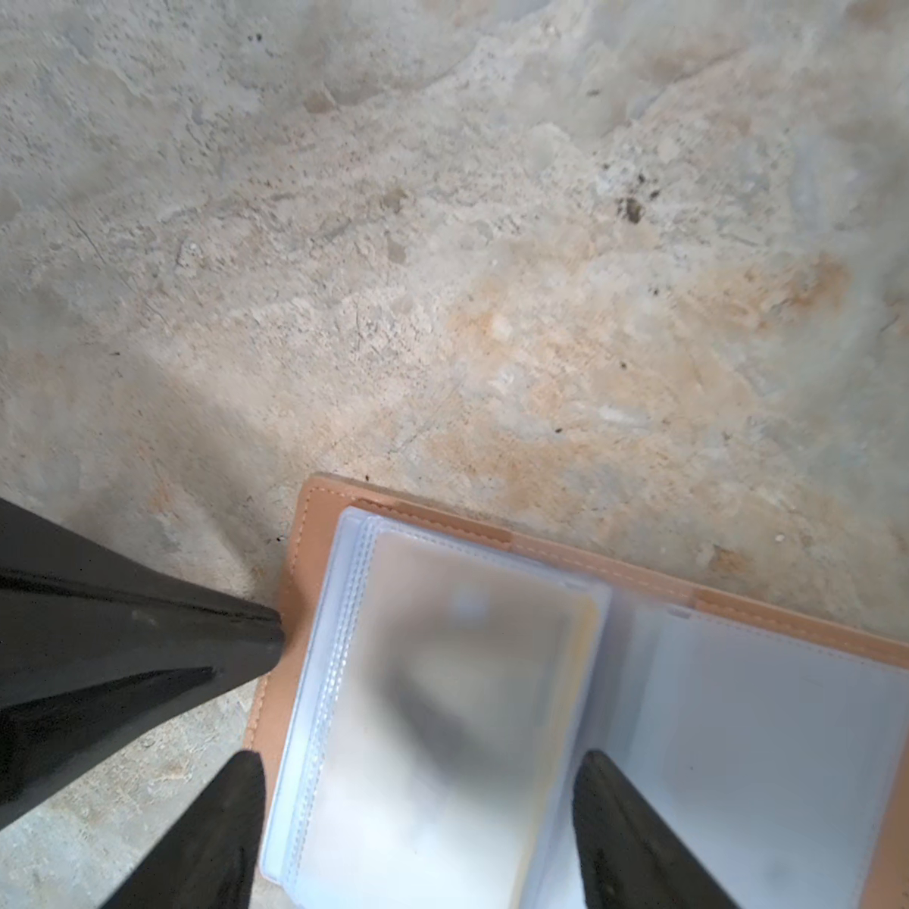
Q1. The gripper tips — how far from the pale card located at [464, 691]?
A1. About 1.3 inches.

